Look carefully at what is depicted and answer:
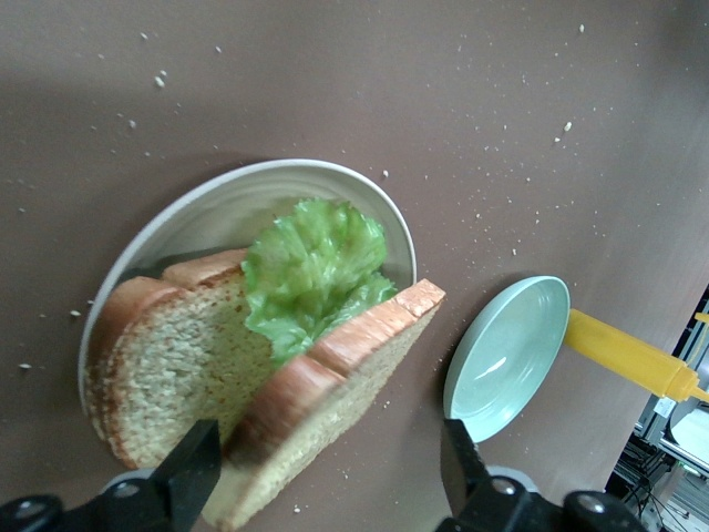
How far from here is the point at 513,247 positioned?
418 mm

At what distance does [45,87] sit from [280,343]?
0.474 feet

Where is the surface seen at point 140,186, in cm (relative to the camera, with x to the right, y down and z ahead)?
(-9.8, -3.8, 19.2)

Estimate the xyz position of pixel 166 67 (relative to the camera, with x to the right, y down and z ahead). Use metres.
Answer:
(-0.081, -0.087, 0.181)

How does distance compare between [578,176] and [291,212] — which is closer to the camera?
[291,212]

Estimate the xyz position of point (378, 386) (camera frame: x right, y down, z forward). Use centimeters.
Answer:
(1.2, 6.7, 24.7)

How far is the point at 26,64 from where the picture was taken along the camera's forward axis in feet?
0.505

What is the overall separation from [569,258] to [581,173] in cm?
11.0

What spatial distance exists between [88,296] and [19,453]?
8.5cm

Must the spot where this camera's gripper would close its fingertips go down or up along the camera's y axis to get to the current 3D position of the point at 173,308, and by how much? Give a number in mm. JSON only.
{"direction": "up", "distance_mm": 46}

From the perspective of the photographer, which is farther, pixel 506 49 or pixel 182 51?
pixel 506 49

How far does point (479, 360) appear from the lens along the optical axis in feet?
1.480

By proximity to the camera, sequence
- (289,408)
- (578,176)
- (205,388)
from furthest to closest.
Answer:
1. (578,176)
2. (205,388)
3. (289,408)

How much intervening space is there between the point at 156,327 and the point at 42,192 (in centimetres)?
7.0

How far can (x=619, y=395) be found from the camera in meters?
0.973

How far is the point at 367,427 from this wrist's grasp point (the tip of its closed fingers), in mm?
227

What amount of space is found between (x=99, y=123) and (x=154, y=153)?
0.94 inches

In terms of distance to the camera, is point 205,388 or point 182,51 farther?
point 205,388

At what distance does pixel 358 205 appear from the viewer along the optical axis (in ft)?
0.850

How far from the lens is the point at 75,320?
0.197m

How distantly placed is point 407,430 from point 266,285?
27.7 cm

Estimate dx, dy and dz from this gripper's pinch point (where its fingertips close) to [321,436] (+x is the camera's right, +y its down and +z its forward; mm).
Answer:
(-7, 18, 43)

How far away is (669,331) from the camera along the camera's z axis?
107.0cm

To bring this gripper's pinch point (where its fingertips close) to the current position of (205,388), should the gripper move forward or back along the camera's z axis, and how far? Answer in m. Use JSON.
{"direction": "forward", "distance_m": 0.048}

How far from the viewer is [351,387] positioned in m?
0.190

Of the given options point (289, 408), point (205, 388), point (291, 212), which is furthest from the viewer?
point (291, 212)

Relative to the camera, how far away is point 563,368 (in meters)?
0.647
